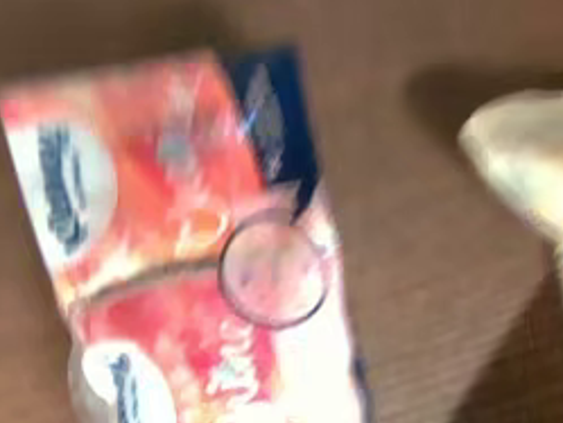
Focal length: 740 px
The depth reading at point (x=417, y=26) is ten inches.
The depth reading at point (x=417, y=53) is ten inches.
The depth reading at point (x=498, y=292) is nine inches.
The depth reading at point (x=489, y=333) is nine inches.
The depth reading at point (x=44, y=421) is nine inches.
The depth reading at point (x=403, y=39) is ten inches.
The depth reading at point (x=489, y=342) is nine inches.
